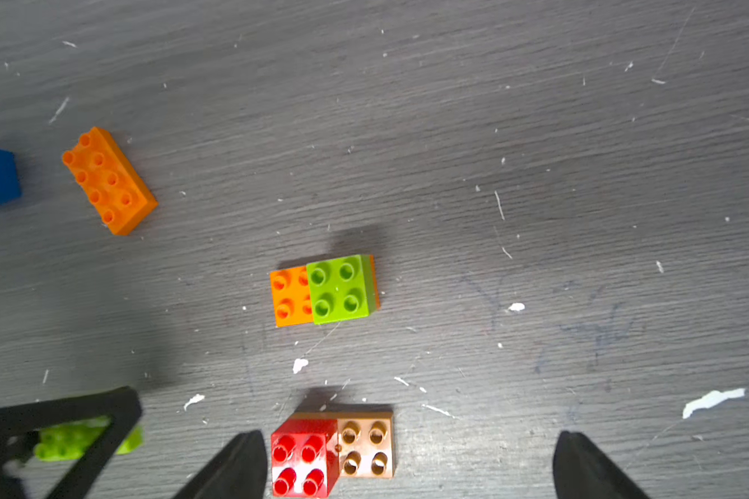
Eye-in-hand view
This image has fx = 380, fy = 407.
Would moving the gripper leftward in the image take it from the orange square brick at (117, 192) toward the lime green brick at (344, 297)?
no
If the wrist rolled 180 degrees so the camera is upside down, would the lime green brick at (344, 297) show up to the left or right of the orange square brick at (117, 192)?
left
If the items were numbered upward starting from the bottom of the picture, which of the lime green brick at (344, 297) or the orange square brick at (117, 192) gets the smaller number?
the lime green brick
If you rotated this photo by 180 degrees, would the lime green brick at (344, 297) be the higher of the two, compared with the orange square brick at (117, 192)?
yes
